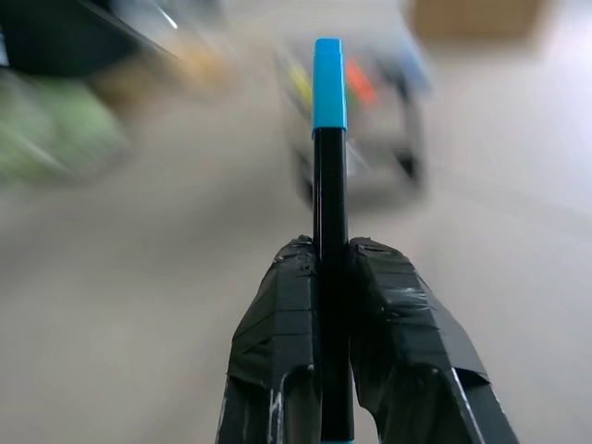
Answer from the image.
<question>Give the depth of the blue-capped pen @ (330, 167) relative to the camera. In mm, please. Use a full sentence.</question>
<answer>The blue-capped pen @ (330, 167) appears at a camera distance of 99 millimetres.</answer>
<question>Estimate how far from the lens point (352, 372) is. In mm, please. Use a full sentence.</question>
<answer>Measured from the camera, point (352, 372) is 78 millimetres away.</answer>
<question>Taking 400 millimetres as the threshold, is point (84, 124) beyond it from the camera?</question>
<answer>nope</answer>
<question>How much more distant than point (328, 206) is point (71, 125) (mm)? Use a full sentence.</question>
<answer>Relative to point (328, 206), point (71, 125) is further back by 176 millimetres.</answer>
